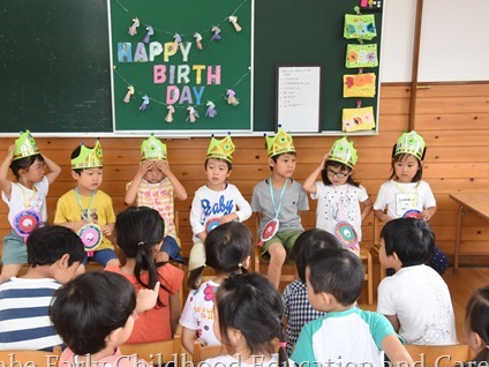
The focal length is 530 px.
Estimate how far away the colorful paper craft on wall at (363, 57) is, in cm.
370.3
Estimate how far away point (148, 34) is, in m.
3.662
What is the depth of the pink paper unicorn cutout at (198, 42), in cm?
368.2
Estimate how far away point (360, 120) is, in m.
3.801
